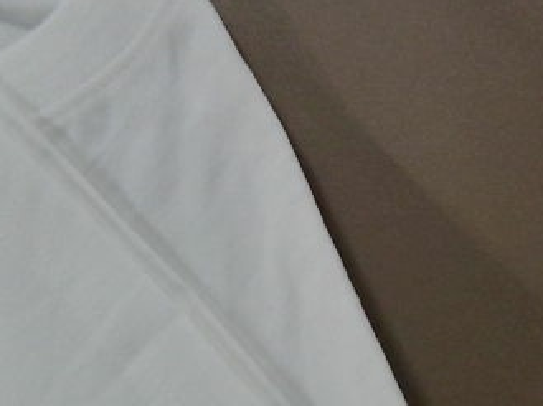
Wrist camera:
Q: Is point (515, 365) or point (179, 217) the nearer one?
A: Going with point (515, 365).
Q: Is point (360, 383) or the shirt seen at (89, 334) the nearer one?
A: Going with point (360, 383).
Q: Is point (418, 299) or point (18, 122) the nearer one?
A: Going with point (418, 299).
